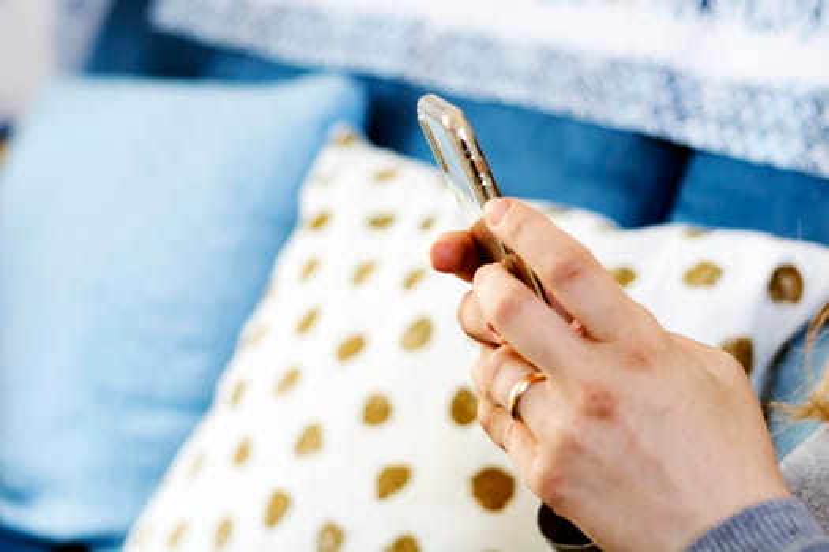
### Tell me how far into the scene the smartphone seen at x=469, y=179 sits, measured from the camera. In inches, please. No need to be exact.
29

